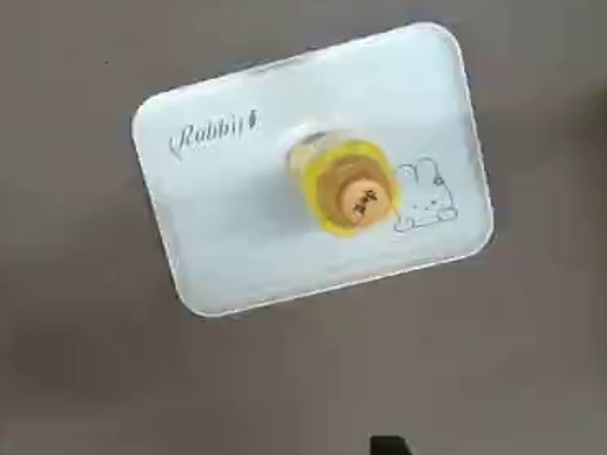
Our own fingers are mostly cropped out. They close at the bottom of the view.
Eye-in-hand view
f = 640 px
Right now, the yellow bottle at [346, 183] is 262 mm from the gripper tips.
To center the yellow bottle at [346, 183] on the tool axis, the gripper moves 84 mm to the right and 49 mm up.
